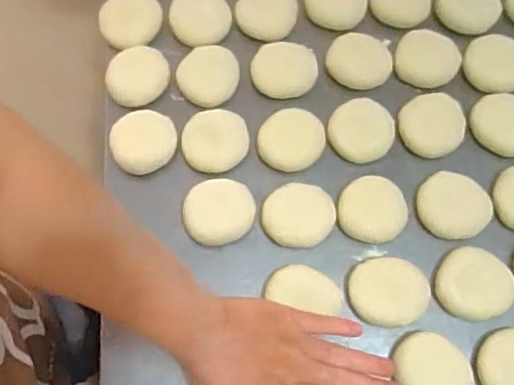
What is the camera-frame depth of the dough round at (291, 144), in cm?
55.6
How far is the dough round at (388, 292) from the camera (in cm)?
50.2
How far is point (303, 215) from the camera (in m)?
0.513
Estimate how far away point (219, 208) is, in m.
0.519
